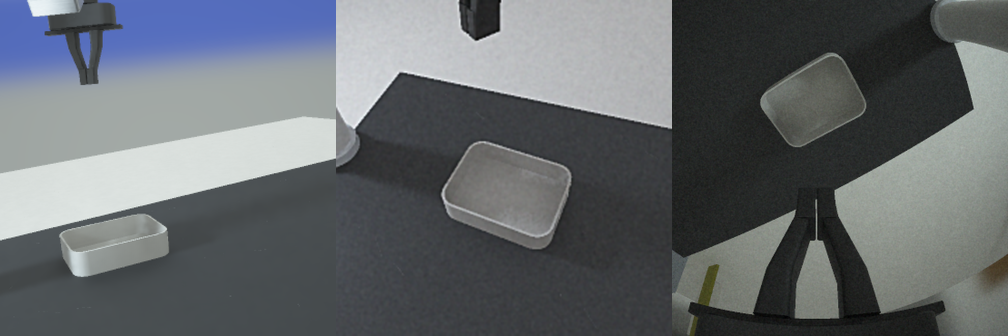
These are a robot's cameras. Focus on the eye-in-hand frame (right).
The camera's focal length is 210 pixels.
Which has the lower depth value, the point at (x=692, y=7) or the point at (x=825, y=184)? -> The point at (x=692, y=7) is in front.
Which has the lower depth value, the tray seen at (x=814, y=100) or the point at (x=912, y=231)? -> The tray seen at (x=814, y=100) is in front.
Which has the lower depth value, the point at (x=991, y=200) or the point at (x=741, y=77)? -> The point at (x=741, y=77) is in front.
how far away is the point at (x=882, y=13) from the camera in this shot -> It's roughly 29.8 cm from the lens.
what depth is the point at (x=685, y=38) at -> I'd say 26.7 cm.
